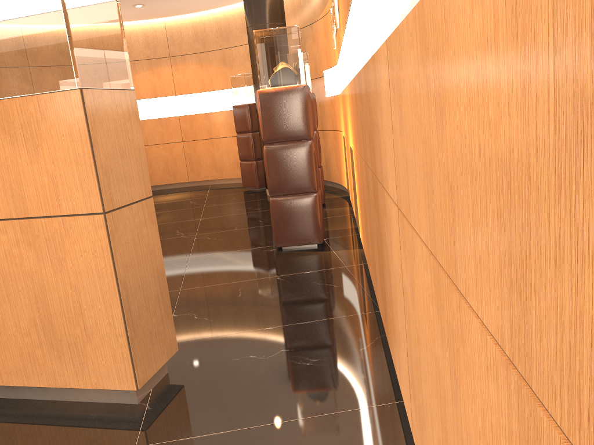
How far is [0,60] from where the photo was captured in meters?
2.13

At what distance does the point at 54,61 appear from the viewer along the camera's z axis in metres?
2.07

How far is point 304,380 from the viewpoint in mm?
2481

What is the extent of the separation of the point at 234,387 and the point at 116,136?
1.30 metres

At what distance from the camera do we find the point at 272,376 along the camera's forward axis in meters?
2.55

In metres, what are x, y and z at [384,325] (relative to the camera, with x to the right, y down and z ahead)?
(0.46, 0.54, 2.70)

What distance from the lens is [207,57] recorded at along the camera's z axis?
999 centimetres

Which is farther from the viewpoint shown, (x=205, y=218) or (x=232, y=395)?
(x=205, y=218)

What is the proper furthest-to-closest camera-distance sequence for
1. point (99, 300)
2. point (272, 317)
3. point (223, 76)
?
point (223, 76) > point (272, 317) > point (99, 300)

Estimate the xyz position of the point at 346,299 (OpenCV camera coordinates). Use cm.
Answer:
(33, 52, 347)

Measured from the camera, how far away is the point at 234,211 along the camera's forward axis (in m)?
7.28

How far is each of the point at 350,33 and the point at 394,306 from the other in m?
2.06

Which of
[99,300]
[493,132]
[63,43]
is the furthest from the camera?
[99,300]

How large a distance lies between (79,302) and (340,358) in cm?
130

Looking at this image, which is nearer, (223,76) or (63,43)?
(63,43)

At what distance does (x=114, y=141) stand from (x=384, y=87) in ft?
4.05

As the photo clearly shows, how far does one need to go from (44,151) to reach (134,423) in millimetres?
1243

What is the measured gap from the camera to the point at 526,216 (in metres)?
0.53

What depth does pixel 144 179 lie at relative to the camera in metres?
2.48

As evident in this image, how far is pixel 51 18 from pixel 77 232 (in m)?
0.87

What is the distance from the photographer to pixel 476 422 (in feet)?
2.75

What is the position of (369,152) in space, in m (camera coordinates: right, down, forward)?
(0.37, -0.35, 2.60)

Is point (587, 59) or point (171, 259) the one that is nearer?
point (587, 59)
